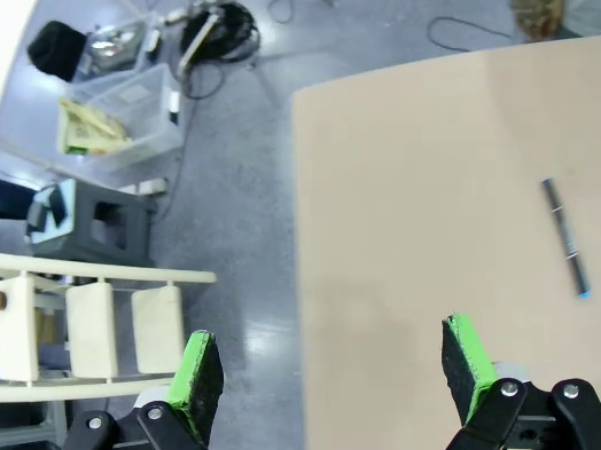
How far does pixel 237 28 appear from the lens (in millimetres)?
1775

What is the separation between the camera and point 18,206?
1.692 m

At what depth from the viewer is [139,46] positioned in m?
1.838

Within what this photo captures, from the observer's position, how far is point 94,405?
170.2 centimetres

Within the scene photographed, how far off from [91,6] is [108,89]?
1.278 m

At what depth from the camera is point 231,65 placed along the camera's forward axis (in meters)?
1.763

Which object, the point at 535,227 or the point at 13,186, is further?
the point at 13,186

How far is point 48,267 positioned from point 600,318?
129.9 centimetres

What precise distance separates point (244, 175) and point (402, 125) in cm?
117.7

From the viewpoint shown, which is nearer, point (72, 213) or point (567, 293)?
point (567, 293)

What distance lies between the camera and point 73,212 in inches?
51.22

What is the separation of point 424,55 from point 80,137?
4.920 ft

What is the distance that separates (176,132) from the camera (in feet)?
5.586

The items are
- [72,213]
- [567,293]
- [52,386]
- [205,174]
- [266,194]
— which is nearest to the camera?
[567,293]

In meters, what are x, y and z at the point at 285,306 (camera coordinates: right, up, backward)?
(-0.054, -0.281, -1.416)

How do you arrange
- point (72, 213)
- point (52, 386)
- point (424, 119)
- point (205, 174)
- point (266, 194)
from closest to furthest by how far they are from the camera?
point (424, 119) < point (52, 386) < point (72, 213) < point (266, 194) < point (205, 174)

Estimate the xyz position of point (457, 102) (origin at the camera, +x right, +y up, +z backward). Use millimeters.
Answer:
(181, 142, -444)

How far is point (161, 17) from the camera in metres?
2.048

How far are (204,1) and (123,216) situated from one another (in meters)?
1.024

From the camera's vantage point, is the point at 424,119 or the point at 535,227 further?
the point at 424,119

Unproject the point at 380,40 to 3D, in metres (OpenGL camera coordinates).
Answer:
(0.310, 0.725, -1.504)

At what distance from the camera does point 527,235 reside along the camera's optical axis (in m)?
0.390

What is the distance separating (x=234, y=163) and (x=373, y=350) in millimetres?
1302
